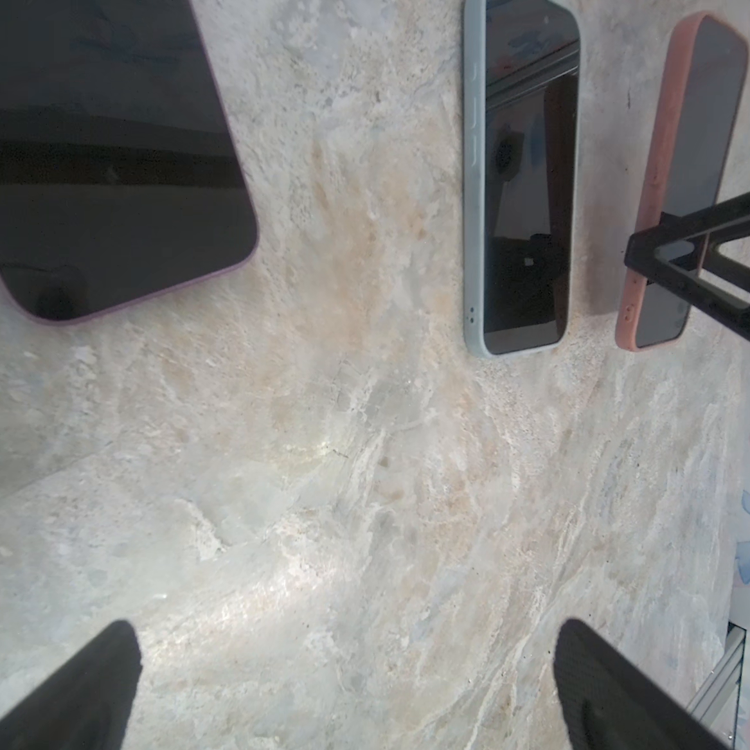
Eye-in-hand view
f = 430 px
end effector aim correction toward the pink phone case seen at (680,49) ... Right by 15.7 cm; up by 13.2 cm.
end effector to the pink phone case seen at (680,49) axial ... 18.0 cm.
